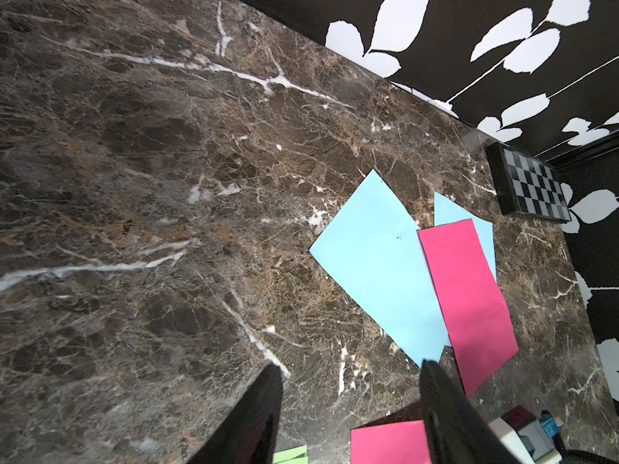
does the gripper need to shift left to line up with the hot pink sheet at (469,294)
No.
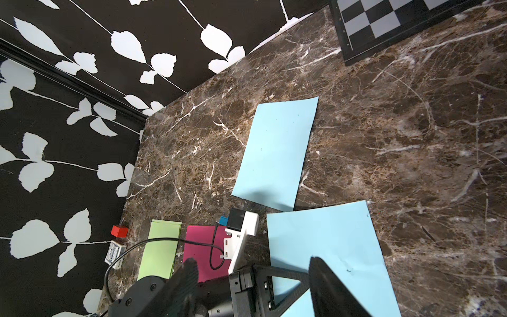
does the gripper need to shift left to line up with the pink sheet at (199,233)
Yes.
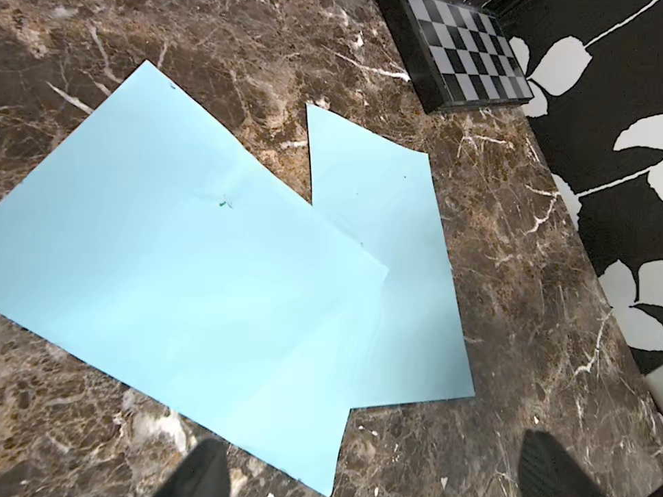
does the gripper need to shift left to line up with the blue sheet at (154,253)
Yes.
